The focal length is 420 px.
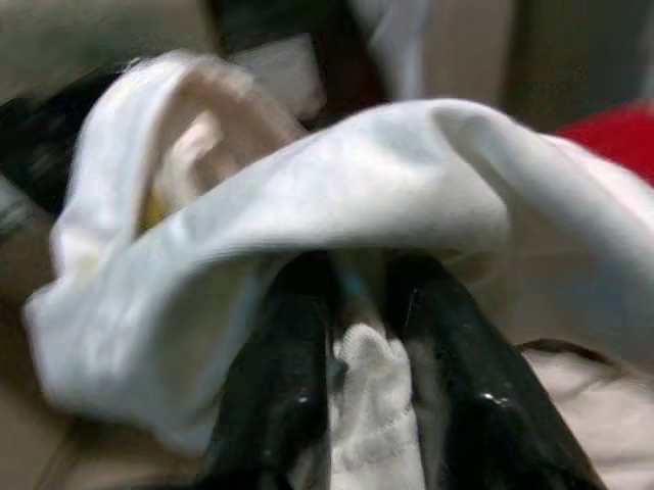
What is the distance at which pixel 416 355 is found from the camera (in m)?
0.072

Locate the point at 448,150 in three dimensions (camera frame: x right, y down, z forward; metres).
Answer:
(0.022, -0.016, 0.073)

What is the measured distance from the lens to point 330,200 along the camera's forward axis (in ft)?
0.235

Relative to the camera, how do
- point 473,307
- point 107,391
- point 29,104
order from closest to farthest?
point 473,307 < point 107,391 < point 29,104

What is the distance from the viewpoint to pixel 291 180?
7.7 centimetres

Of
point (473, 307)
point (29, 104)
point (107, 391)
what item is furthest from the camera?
point (29, 104)

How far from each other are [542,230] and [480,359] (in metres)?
0.032

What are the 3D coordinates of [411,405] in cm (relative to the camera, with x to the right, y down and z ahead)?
(1.5, 2.8, 7.0)

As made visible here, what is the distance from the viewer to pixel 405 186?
71 mm

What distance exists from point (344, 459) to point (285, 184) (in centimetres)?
5.2

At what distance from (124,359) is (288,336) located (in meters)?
0.049

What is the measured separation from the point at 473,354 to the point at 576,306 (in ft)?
0.126

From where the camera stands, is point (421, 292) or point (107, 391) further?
point (107, 391)

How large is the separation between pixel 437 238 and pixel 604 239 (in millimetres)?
29

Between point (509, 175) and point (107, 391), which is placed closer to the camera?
point (509, 175)

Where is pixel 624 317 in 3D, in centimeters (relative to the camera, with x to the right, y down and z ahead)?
(5.7, 1.5, 7.8)

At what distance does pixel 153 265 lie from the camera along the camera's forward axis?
87 mm

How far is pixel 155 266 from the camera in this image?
0.285 ft

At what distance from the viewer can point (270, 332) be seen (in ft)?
0.214

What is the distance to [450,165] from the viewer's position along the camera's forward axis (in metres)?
0.073

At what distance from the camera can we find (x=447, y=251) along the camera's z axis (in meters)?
0.082

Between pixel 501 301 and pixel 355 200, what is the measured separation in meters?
0.045

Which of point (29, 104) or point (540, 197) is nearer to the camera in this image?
point (540, 197)
